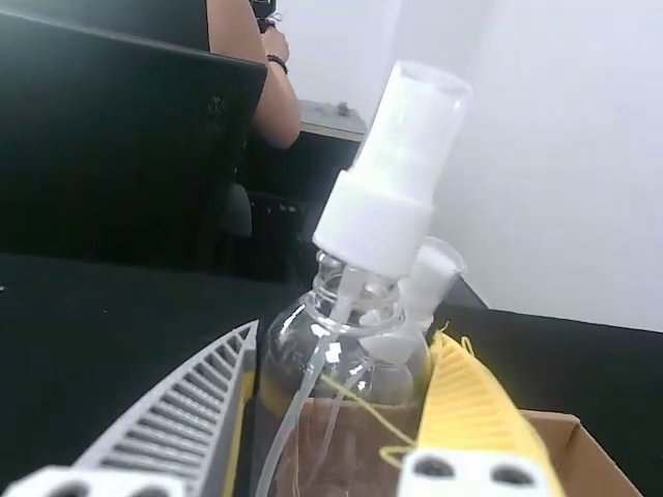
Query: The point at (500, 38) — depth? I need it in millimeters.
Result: Approximately 1298 millimeters.
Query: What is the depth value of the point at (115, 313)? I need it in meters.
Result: Estimated at 0.343 meters.
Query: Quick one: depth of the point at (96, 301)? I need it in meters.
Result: Depth: 0.352 meters.
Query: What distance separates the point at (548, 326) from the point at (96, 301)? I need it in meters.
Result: approx 0.418 meters
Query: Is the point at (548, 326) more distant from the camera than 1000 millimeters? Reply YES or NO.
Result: NO
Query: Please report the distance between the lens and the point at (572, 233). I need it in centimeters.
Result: That's 101.5 centimeters.
